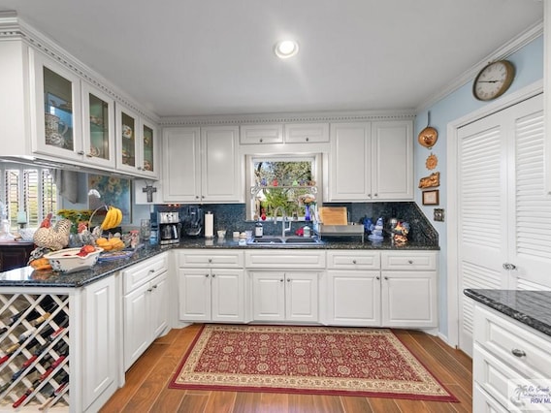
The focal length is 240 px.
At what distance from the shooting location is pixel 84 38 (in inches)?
59.0

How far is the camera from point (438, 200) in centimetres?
239

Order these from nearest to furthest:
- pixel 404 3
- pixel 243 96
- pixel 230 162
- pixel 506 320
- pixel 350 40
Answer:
pixel 506 320
pixel 404 3
pixel 350 40
pixel 243 96
pixel 230 162

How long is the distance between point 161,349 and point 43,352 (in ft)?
3.24

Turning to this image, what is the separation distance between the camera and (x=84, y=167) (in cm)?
185

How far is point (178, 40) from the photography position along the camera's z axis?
153cm

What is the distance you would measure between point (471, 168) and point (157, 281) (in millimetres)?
2958

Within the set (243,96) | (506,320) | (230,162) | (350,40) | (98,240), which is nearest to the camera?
(506,320)

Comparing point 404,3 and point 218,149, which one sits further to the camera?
point 218,149

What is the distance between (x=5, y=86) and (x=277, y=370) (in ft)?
8.50

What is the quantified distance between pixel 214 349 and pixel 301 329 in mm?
887

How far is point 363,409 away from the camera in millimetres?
1580

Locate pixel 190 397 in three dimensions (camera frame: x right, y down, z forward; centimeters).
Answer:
(-59, 132, 164)

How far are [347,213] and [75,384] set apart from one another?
2808 mm

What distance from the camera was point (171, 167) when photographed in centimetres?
287

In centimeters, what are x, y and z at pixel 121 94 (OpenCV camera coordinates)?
(-143, -104, 220)

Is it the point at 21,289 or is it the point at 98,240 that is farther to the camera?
the point at 98,240

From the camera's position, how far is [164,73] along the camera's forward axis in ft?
6.32

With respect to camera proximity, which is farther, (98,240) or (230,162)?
(230,162)

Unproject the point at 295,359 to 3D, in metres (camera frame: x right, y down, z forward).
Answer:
(0.16, 1.29, 2.05)

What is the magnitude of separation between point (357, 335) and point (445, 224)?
1369mm

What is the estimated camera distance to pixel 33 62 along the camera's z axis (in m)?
1.40

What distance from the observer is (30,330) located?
1.38 metres
